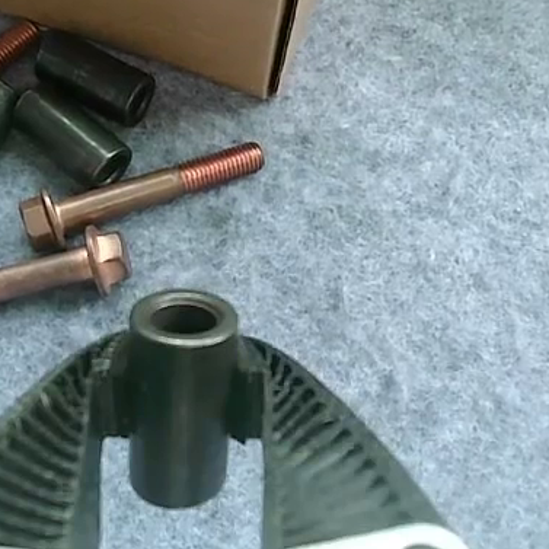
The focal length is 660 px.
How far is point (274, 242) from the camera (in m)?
0.202
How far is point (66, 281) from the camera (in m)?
0.185
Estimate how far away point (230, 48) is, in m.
0.199
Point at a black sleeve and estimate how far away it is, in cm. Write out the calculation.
Pixel: (178, 385)
Endpoints: (160, 505), (182, 291)
Size in the image = √((182 − 160)² + (505 − 291)²) = 215 px
True size ≈ 3.8 cm
Distance = focal length × true size ÷ size in the image = 660 × 3.8 ÷ 215 = 11.7 cm
